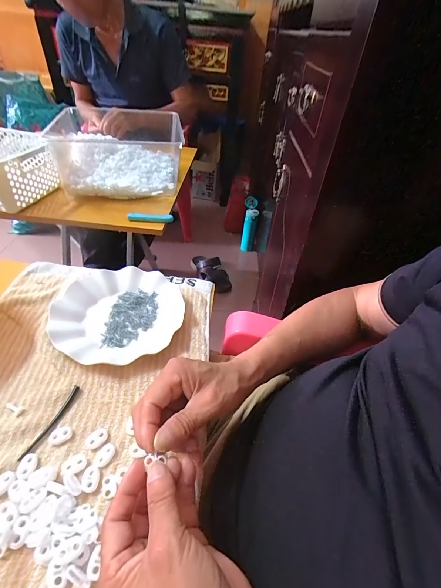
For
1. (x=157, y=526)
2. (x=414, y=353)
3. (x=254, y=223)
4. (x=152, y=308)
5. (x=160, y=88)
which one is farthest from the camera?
(x=254, y=223)

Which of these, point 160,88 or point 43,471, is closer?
point 43,471

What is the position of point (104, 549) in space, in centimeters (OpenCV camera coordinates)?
(-8.2, 18.0, 20.5)

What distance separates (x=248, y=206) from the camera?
1419mm

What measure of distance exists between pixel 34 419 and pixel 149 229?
1.430 feet

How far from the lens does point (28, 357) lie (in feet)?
1.236

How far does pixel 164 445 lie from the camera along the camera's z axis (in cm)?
24.9

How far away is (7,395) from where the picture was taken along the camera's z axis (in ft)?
1.118

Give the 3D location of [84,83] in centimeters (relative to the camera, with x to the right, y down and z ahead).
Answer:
(-53.5, -83.1, 114.2)

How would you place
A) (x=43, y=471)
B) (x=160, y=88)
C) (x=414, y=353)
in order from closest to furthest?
(x=414, y=353) < (x=43, y=471) < (x=160, y=88)

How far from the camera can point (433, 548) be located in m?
0.164

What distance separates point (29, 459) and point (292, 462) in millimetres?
258

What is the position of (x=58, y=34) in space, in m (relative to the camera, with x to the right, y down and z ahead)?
(-0.562, -0.898, 1.005)

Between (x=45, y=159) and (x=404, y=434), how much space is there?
0.813 metres

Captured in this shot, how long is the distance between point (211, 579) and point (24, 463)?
21.8 centimetres

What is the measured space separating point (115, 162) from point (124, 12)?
580 millimetres

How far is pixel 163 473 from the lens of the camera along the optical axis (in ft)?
0.761

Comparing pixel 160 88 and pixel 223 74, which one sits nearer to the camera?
pixel 160 88

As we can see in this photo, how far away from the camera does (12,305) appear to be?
43.6 centimetres

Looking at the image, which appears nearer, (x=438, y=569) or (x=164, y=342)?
(x=438, y=569)

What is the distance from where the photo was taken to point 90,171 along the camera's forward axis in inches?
28.98

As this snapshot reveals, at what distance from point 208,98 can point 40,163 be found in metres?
1.074

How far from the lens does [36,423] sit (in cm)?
31.9
